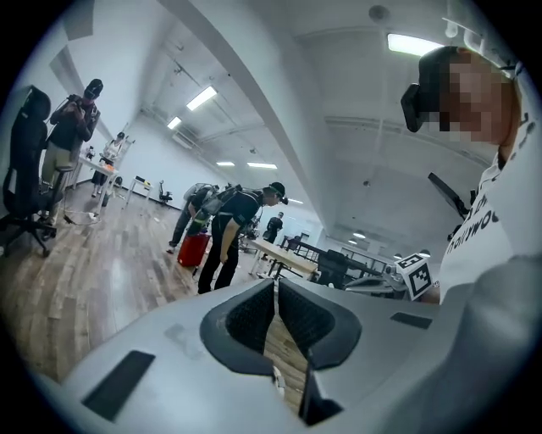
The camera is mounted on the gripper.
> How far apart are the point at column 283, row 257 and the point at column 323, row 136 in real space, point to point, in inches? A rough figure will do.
roughly 100 in
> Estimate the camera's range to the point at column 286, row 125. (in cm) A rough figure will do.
roughly 140 cm
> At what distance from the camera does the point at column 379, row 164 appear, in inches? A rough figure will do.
roughly 100 in
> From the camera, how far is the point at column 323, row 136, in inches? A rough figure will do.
roughly 93 in
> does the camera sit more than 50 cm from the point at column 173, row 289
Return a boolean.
true
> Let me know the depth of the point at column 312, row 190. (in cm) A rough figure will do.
roughly 282 cm
